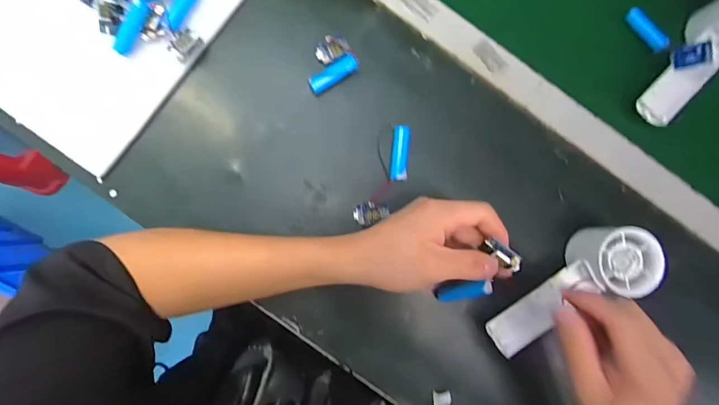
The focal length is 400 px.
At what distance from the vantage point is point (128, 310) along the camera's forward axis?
0.285m

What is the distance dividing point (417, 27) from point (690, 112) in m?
0.414

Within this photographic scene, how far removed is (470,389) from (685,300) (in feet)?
0.868

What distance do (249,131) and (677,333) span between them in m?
0.541

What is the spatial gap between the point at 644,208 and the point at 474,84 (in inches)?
7.98

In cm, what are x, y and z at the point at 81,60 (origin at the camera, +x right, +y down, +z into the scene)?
(-45.5, -23.2, 65.7)

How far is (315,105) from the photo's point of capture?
15.81 inches

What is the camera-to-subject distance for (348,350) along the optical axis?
381 millimetres

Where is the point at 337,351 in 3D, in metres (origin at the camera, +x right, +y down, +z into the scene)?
(-0.020, 0.141, 0.379)

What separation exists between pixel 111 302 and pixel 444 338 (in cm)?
29.0

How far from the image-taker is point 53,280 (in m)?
0.282

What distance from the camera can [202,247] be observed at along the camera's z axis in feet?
1.036

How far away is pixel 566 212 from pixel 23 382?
1.415 feet

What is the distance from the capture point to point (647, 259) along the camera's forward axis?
0.345 metres

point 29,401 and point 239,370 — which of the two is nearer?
point 29,401

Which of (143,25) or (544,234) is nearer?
(143,25)

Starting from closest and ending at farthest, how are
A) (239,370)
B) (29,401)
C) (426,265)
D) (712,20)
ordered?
1. (29,401)
2. (426,265)
3. (239,370)
4. (712,20)

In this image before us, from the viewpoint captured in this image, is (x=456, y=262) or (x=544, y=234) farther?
(x=544, y=234)

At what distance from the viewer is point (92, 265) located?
0.292m

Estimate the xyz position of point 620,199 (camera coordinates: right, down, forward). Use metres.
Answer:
(0.254, -0.002, 0.391)

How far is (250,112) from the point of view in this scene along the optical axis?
406 mm

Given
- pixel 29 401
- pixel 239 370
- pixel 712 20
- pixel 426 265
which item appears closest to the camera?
pixel 29 401

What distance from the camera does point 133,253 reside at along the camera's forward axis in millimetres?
304
